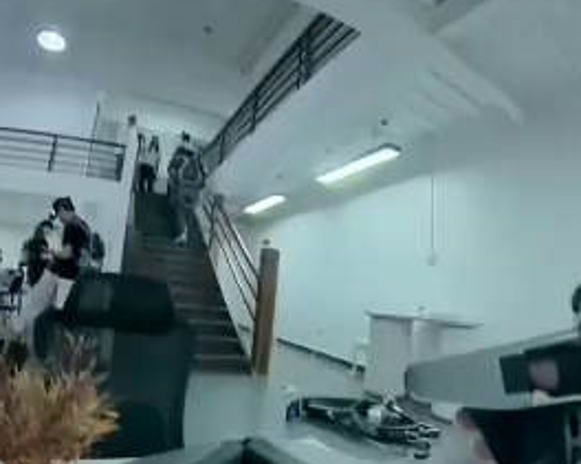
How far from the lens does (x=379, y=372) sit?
2680 mm

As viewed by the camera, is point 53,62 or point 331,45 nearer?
point 331,45

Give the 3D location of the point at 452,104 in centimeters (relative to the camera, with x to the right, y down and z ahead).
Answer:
(138.0, -110.2, 272.1)

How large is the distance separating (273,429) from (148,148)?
6087 millimetres

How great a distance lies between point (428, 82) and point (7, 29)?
6.464 m

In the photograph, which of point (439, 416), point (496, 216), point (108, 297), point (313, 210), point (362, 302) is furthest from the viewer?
point (313, 210)

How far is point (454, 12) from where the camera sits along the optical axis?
163.5cm

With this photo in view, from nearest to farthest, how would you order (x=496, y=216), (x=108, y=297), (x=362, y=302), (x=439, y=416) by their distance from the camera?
(x=108, y=297) < (x=439, y=416) < (x=496, y=216) < (x=362, y=302)

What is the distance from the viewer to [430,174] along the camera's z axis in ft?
10.447

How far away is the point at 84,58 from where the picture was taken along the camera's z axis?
17.234 ft

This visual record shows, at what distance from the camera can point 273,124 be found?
359.7 cm

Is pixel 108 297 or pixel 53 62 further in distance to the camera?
pixel 53 62

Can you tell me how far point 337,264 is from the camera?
4120 millimetres

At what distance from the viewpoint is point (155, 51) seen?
5550 mm

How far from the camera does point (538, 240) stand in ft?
7.340

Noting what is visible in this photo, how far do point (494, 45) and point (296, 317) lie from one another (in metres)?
3.893

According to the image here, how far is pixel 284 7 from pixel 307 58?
2302mm

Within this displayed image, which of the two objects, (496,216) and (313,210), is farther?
(313,210)

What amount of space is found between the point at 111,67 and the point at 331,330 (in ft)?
20.082

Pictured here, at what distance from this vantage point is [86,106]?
5.639 meters

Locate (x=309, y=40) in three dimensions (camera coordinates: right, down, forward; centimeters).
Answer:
(22.9, -200.2, 332.9)

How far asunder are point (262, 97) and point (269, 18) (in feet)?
6.366

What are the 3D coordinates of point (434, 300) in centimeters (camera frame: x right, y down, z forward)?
(131.9, 59.1, 290.6)
